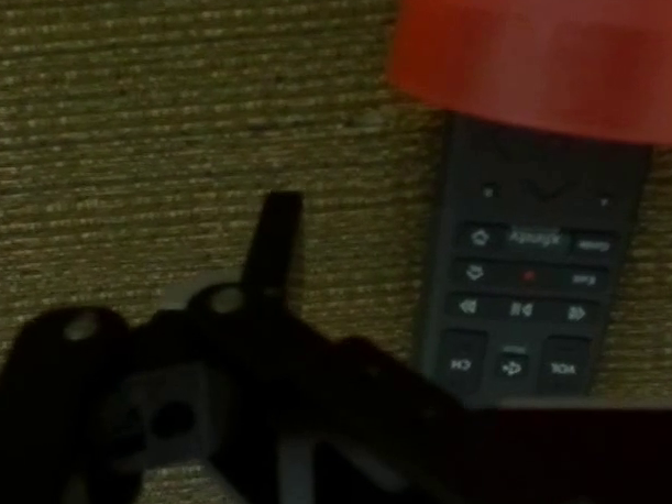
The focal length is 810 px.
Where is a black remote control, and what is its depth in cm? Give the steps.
Position in the image: (541, 192)
Edge pixels: (432, 255), (615, 285)
Size in the image = sqrt((615 - 432)**2 + (285 - 255)**2) = 185 px
Actual size ~ 4.3 cm
Depth = focal length * actual size / size in the image = 810 * 4.3 / 185 = 18.8 cm
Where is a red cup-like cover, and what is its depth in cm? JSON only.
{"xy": [609, 15], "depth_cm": 12.1}
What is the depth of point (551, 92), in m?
0.12
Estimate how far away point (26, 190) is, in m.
0.19
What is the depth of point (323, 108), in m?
0.19
